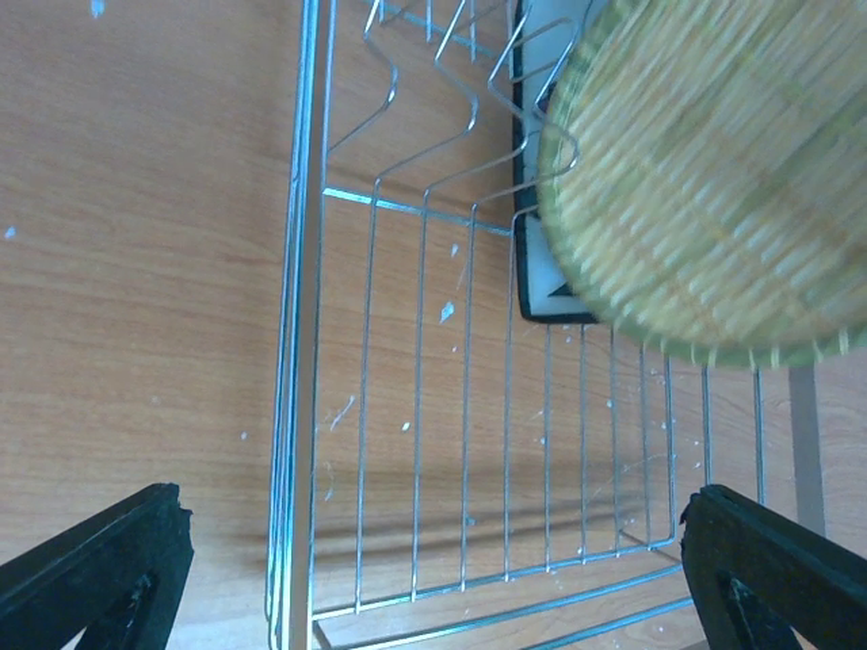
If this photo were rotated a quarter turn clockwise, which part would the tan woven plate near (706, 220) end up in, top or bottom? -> Bottom
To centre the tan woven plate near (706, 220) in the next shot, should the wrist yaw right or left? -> Right
